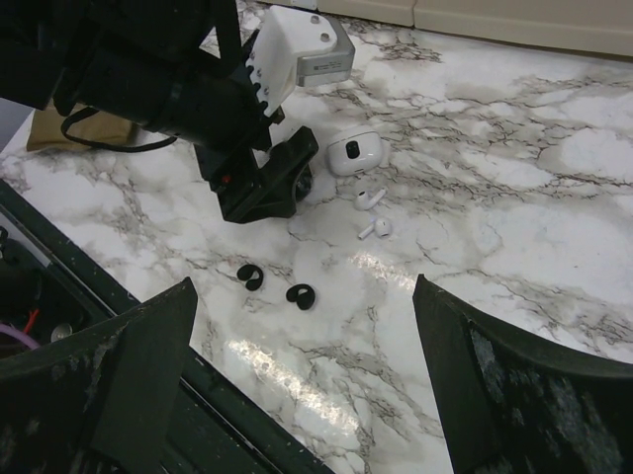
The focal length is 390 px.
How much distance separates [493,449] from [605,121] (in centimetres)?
34.6

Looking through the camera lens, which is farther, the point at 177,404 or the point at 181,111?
the point at 177,404

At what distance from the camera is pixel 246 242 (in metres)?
0.399

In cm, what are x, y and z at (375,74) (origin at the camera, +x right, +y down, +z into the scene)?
(6.0, -17.6, 41.3)

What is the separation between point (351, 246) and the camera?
361mm

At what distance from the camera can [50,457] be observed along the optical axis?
0.070m

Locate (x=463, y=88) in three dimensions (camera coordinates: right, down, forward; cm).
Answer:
(14.0, -14.7, 37.4)

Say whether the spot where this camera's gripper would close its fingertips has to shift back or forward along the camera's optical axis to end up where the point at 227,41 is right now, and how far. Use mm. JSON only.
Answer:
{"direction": "forward", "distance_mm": 80}

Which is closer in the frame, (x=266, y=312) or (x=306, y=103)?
(x=266, y=312)

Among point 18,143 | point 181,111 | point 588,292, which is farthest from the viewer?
point 18,143

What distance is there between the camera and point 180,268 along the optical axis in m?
0.416

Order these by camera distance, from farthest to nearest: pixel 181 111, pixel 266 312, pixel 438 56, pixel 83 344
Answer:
pixel 438 56 > pixel 266 312 > pixel 181 111 > pixel 83 344

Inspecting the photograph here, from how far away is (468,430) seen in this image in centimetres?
9.6

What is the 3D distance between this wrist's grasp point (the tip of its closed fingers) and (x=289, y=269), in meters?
0.227

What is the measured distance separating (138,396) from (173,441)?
1.009ft

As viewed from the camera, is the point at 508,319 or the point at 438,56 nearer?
the point at 508,319

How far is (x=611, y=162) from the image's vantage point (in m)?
0.311

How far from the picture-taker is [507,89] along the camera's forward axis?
35.9 centimetres

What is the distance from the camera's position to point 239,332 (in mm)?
370

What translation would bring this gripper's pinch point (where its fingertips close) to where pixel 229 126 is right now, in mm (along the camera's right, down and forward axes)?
(-59, -101, 133)

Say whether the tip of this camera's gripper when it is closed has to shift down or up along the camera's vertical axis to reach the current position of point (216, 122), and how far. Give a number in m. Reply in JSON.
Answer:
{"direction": "up", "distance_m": 0.102}

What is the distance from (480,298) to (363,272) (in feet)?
0.326

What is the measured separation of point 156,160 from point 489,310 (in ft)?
1.336

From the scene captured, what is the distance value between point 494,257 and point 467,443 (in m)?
0.248

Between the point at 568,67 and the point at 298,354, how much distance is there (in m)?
0.355

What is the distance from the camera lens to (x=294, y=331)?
35.3 centimetres

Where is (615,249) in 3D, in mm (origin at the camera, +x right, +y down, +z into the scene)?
(225, 8, 292)
